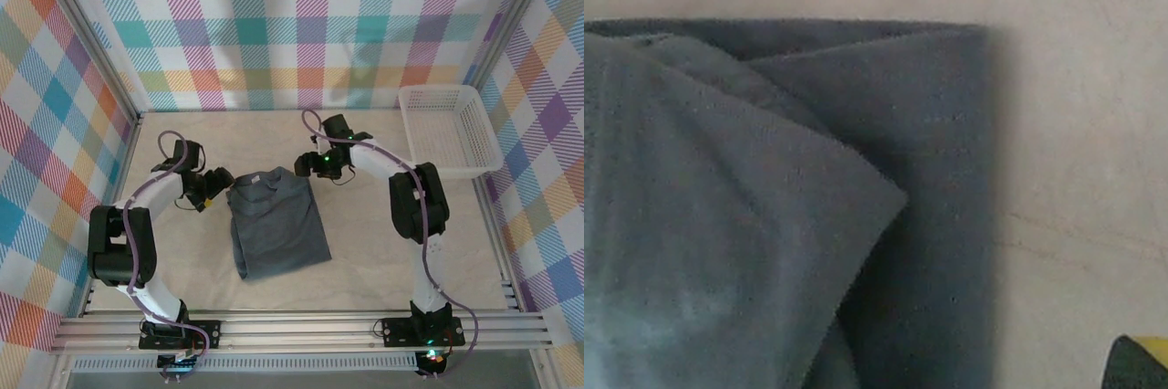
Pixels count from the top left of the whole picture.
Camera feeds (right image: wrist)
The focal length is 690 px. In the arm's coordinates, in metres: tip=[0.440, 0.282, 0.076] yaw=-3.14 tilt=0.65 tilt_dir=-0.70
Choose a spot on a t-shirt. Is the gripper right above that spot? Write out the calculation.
T-shirt: pixel (713, 273)
Spot straight below the gripper: (976, 272)
Error right in the image ≈ -0.036 m
Error up in the image ≈ 0.005 m
Image right, in the arm's axes = (cos(yaw), sin(yaw)) = (cos(-3.14), sin(-3.14)) = (-1.000, -0.002)
Image up, in the arm's axes = (-sin(yaw), cos(yaw)) = (0.002, -1.000)
Move = error right × image right + error up × image up = -0.036 × (-1.000, -0.002) + 0.005 × (0.002, -1.000) = (0.036, -0.005) m
New position = tip + move = (0.440, 0.282) + (0.036, -0.005) = (0.476, 0.277) m
Distance to move = √(0.036² + (-0.005)²) = 0.036 m
Lined up (within 0.02 m)? 0.036 ≥ 0.02, so no
